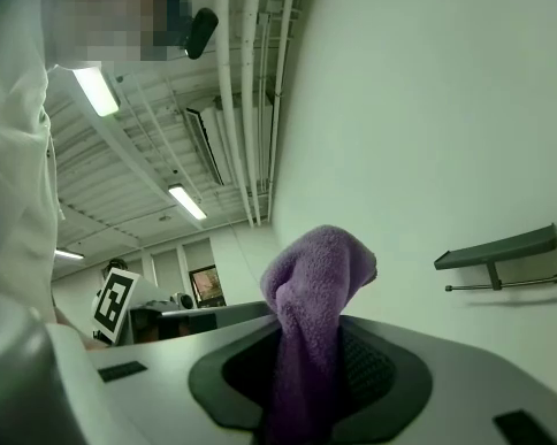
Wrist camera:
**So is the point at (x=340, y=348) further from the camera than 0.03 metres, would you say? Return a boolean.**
true

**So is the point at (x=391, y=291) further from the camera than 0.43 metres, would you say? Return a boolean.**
true

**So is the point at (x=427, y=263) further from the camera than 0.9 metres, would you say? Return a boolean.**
false

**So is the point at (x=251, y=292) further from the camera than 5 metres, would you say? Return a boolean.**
false

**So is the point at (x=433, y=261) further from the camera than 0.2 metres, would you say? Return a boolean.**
true

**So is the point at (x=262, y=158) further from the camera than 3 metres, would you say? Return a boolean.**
false

